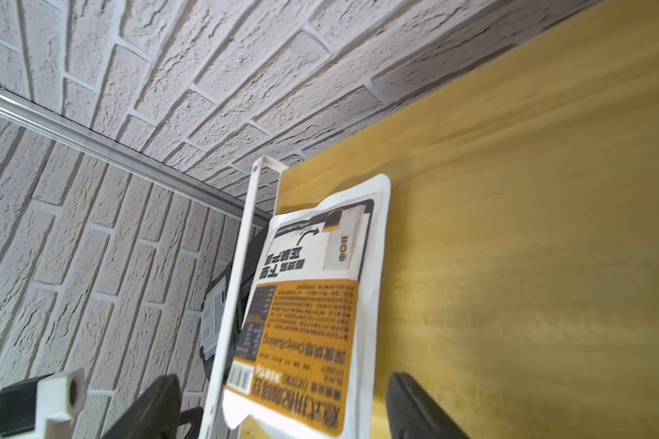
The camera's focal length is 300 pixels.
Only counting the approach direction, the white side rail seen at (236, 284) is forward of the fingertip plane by 9.4 cm.
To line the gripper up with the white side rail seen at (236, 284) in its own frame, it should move 3.3 cm to the left and 3.2 cm down.
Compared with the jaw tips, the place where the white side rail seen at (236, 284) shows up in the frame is higher.
